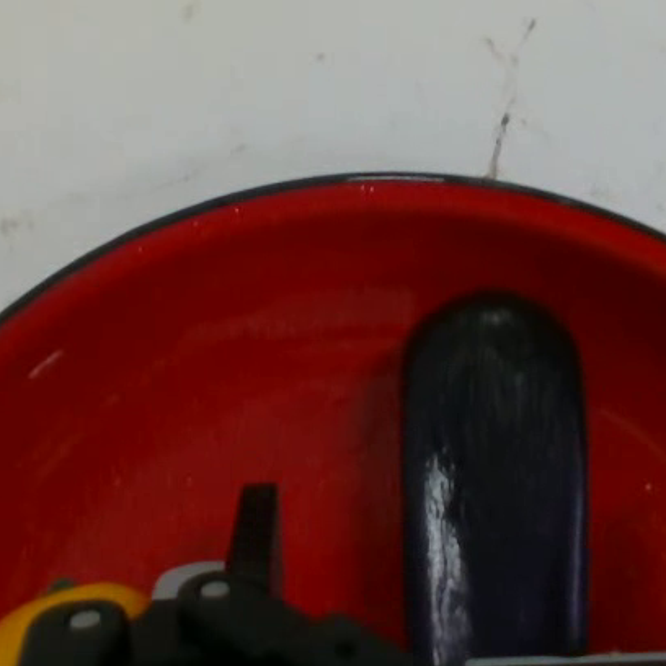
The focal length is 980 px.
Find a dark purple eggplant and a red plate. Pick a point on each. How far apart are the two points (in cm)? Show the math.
Dark purple eggplant: pixel (493, 456), depth ≈ 19.1 cm
Red plate: pixel (141, 392), depth ≈ 23.2 cm
Gap across the image ≈ 7.7 cm
Depth gap = 23.2 − 19.1 = 4.1 cm
Total distance = √(gap across the image² + depth gap²) = √(7.7² + 4.1²) = 8.7 cm
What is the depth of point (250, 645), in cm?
12.2
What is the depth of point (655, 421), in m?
0.219
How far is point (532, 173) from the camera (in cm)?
24.7
